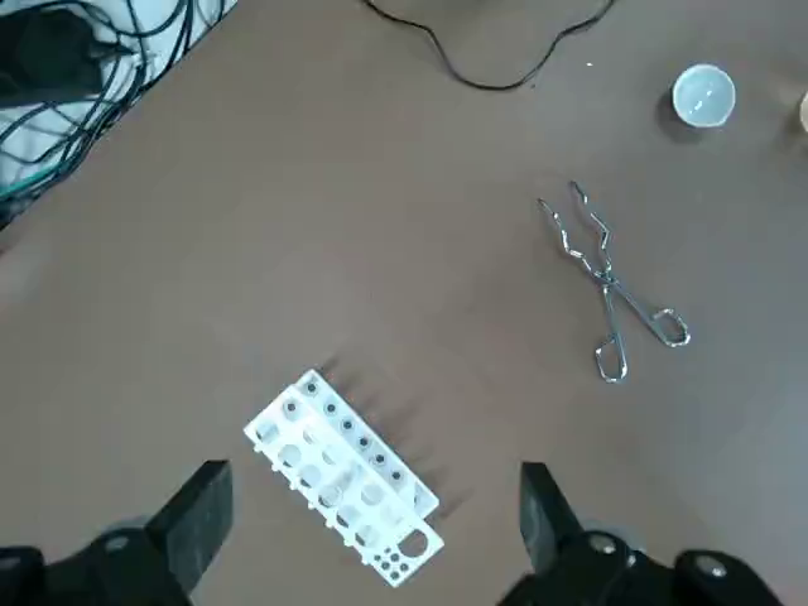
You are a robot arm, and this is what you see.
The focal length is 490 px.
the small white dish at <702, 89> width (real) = 67 millimeters.
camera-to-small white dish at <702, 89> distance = 527 millimeters.
